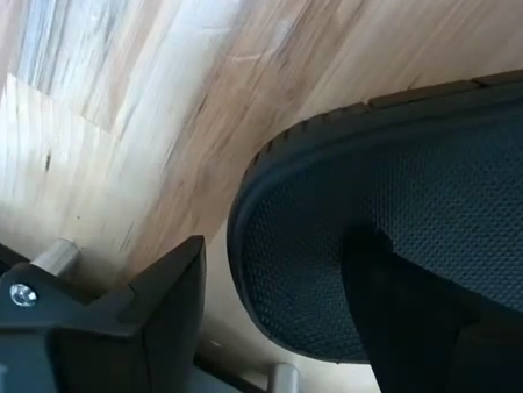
For alignment with the finely pebbled footbed at [472, 207], would you move the gripper left or right? right
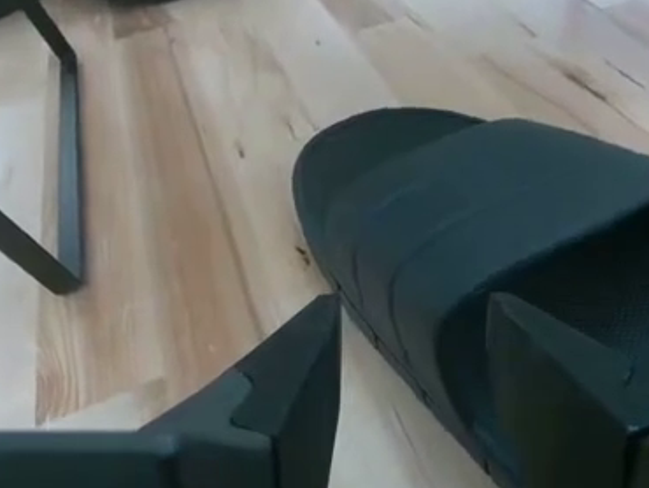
For alignment with the slide at [570, 285], would you move the gripper left or right? right
